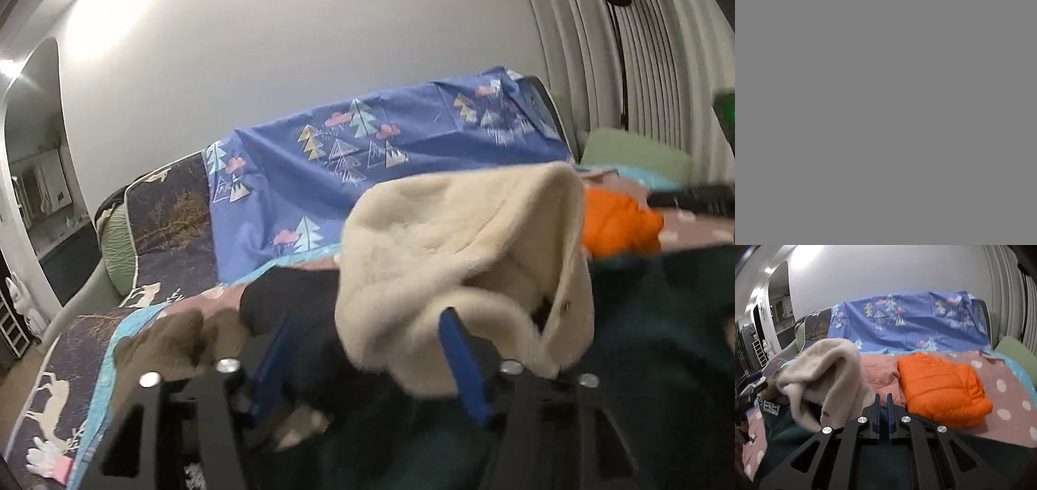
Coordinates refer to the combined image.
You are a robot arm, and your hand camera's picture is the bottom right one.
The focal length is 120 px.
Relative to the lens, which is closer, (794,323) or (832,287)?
(832,287)

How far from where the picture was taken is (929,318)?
0.786 m

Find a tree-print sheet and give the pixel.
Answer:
(914,324)

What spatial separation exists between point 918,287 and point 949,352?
682 mm

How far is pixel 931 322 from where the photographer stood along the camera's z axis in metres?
0.787

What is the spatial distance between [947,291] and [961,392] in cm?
107.2

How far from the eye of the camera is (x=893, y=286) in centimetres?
90.2

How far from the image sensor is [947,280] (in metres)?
0.760

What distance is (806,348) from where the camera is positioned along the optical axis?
44.37 inches

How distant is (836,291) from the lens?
1.017m

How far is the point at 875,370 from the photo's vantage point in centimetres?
30.1

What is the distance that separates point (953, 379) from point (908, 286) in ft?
3.309

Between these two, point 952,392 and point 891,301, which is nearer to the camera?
point 952,392

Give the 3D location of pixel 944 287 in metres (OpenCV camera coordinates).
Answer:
(0.571, -0.766, 0.803)

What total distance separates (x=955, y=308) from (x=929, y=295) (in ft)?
0.786

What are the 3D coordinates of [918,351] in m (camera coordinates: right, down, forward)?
(0.232, -0.112, 0.776)

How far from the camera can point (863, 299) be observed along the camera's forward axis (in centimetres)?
91.0

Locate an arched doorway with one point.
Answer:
[780, 302]

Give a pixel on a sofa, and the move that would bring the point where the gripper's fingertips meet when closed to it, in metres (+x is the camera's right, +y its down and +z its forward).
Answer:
[801,335], offset (-1.059, -0.438, 1.009)

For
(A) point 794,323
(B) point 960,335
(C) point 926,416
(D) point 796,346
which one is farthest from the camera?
(A) point 794,323
